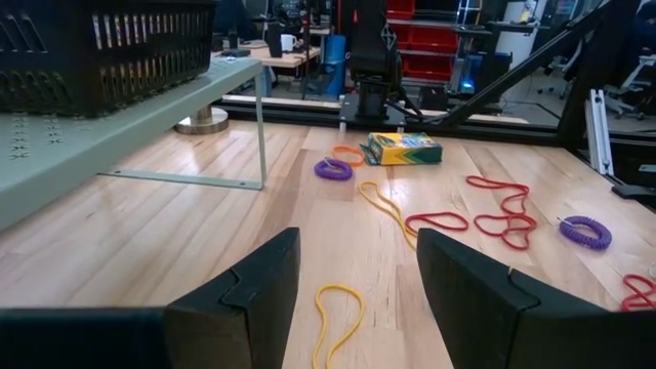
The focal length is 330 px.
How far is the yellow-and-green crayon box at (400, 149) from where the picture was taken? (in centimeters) 49
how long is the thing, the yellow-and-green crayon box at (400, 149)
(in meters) 0.11
